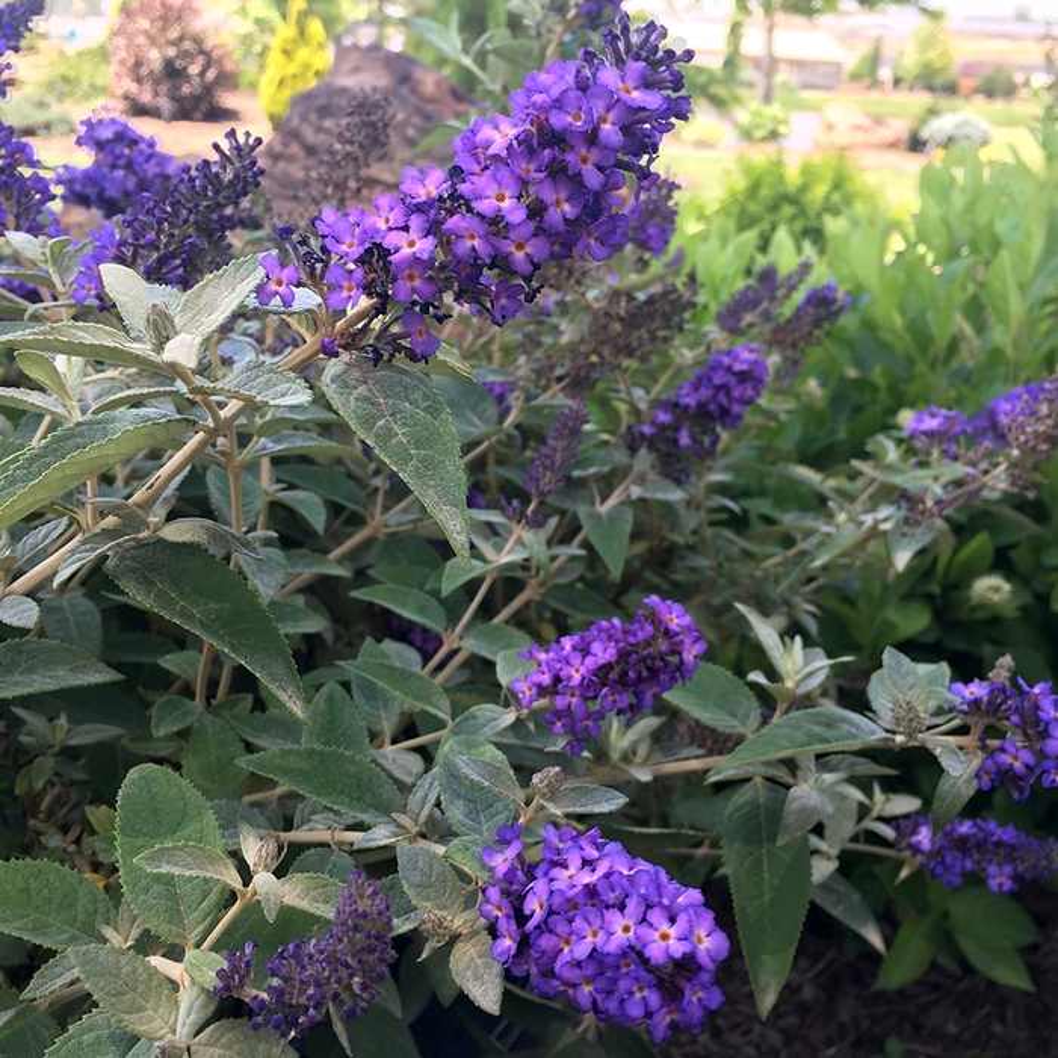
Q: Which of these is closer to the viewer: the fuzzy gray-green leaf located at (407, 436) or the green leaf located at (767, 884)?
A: fuzzy gray-green leaf
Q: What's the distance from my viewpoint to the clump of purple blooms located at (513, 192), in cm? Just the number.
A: 41.4
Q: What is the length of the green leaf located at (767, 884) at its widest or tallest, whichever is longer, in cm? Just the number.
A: 8.0
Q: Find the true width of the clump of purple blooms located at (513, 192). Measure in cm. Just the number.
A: 4.3
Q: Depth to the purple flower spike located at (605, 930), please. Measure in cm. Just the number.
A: 40.3
